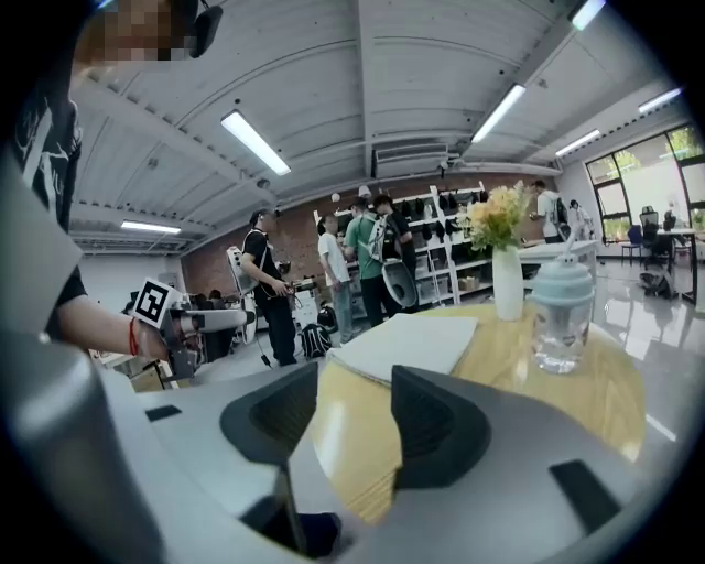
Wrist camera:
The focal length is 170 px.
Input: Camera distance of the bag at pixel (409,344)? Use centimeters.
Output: About 38.2 centimeters
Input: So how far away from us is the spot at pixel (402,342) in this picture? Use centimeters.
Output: About 39.9 centimeters
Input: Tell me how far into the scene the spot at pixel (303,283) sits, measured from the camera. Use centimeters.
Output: About 298.7 centimeters
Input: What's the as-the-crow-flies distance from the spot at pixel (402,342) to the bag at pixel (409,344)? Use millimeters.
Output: About 20 millimeters
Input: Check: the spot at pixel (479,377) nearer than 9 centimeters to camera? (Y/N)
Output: N
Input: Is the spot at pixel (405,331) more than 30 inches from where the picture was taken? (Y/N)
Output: N
